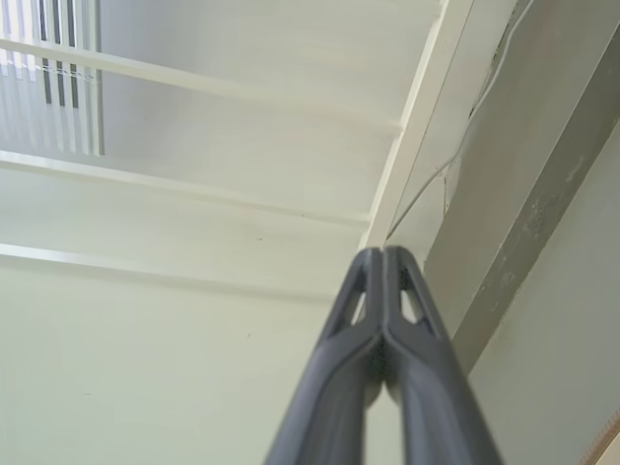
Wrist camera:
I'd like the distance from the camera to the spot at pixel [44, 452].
Approx. 95 centimetres
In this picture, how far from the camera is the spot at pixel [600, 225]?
Approx. 60 centimetres
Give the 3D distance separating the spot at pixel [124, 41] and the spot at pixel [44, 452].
Approx. 79 centimetres
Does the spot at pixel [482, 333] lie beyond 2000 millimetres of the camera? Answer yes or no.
No
